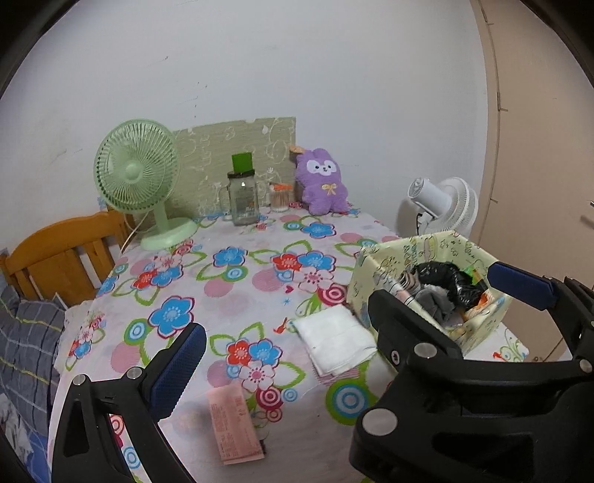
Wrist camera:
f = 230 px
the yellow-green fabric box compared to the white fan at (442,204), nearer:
The yellow-green fabric box.
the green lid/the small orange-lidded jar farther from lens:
The small orange-lidded jar.
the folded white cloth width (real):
7 centimeters.
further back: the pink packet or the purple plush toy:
The purple plush toy.
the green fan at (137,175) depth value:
36 centimeters.
